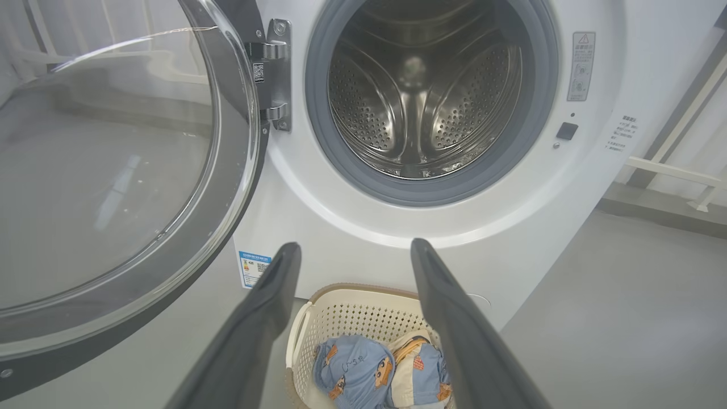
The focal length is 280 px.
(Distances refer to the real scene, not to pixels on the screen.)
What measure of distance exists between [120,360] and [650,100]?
0.889 meters

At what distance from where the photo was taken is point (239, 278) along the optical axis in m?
0.649

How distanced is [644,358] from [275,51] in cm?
97.7

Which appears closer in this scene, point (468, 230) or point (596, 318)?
point (468, 230)

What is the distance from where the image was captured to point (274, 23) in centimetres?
32.5

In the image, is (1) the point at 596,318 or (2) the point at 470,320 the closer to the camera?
(2) the point at 470,320

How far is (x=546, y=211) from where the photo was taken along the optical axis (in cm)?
42.6

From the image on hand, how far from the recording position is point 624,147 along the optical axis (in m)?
0.363

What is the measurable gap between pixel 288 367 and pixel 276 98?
36.1 centimetres

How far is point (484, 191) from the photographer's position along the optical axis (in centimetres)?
44.1

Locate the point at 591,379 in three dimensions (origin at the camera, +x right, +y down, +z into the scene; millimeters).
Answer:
(476, 377, 560)

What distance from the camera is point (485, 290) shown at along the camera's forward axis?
0.536 m

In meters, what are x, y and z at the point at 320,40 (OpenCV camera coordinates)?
(-0.051, -0.191, 0.339)

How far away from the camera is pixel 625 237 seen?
961 mm

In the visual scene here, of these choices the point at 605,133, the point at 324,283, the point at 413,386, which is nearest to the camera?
the point at 605,133

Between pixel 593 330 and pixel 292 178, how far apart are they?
2.596ft

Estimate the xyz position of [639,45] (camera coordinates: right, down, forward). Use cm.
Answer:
(31.5, -17.4, 30.1)

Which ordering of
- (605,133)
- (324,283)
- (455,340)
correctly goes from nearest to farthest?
(455,340), (605,133), (324,283)

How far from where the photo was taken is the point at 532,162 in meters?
0.405

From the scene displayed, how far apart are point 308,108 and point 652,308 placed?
41.27 inches

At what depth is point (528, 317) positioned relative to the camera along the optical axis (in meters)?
0.672

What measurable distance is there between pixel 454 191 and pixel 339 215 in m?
0.192

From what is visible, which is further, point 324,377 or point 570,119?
point 324,377
